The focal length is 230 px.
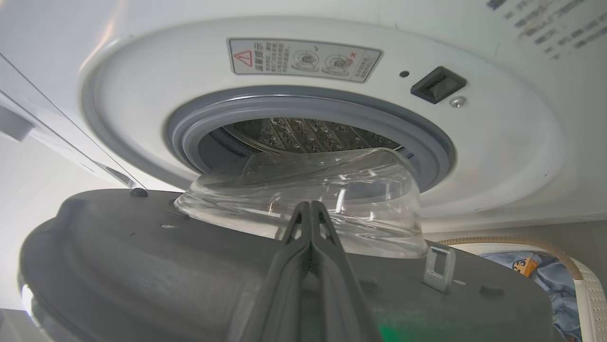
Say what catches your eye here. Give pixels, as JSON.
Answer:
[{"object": "washing machine", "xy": [497, 142]}]

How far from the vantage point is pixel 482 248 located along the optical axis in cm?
36.9

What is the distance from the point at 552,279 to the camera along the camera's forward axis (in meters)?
0.326
